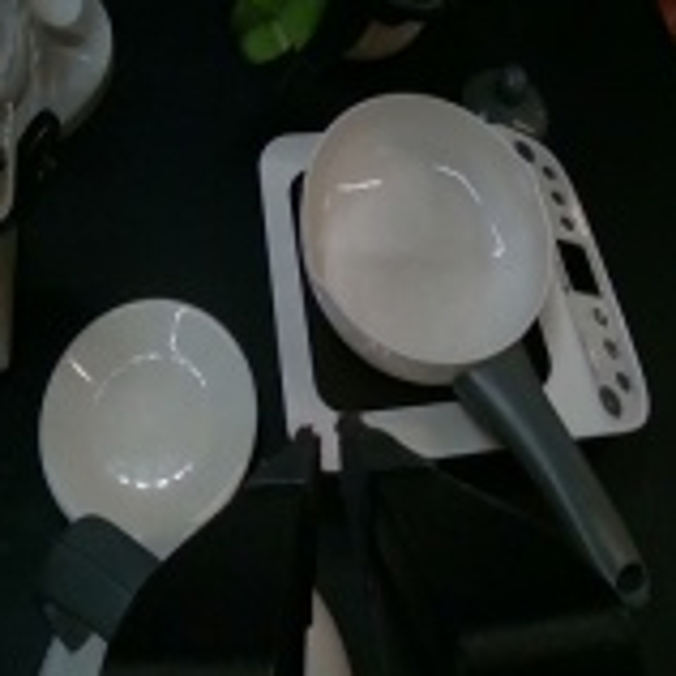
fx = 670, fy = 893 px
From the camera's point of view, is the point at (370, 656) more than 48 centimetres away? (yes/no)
no
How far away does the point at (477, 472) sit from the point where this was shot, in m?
Roughly 0.330 metres from the viewpoint.
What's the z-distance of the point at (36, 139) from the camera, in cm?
The camera is 30.5 centimetres from the point at (36, 139).
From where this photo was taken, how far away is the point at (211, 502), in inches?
About 11.8 inches.
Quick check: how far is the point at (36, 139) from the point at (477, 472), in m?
Roughly 0.240 metres in a straight line.
